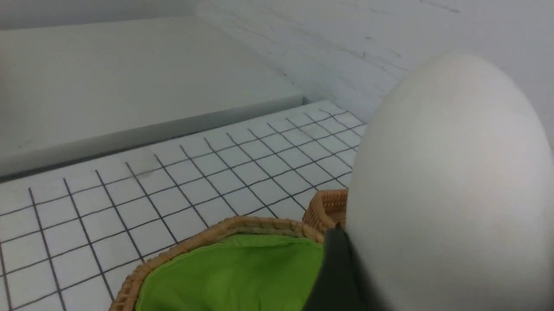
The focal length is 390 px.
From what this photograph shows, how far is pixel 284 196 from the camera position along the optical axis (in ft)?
1.73

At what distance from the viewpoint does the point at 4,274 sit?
395 mm

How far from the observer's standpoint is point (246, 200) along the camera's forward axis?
20.38 inches

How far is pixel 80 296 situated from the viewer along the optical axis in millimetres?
393

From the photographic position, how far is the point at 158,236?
45.6 centimetres
